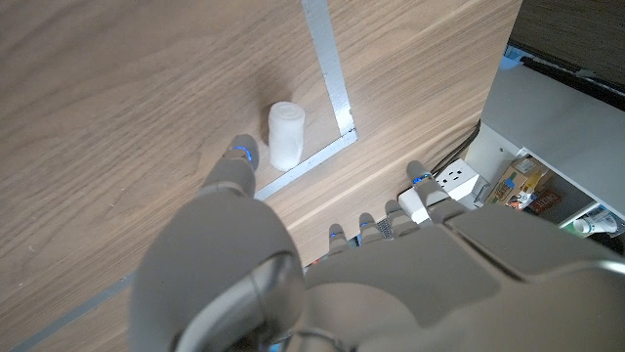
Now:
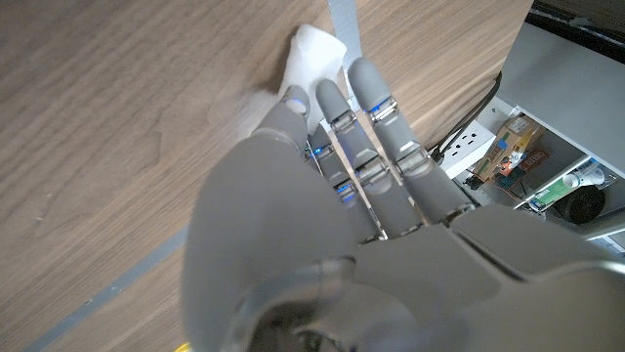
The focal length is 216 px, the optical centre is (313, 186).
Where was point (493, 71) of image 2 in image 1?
[472, 120]
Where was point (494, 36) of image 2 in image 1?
[466, 95]
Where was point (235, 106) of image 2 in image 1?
[254, 138]
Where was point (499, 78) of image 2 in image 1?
[478, 126]
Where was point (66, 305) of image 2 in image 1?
[107, 278]
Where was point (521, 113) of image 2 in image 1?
[528, 155]
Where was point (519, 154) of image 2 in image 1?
[527, 194]
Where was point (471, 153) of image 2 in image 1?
[455, 187]
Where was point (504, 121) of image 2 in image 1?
[511, 161]
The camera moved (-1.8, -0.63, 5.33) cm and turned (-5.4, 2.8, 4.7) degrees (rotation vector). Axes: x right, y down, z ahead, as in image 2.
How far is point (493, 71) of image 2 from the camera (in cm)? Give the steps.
Match in image 1: (472, 120)
Lens distortion: small, but non-square pixels can throw off triangulation
Estimated depth ≈ 30.0 cm
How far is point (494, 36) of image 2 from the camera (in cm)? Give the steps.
Match in image 1: (466, 95)
Lens distortion: small, but non-square pixels can throw off triangulation
Estimated depth ≈ 24.4 cm
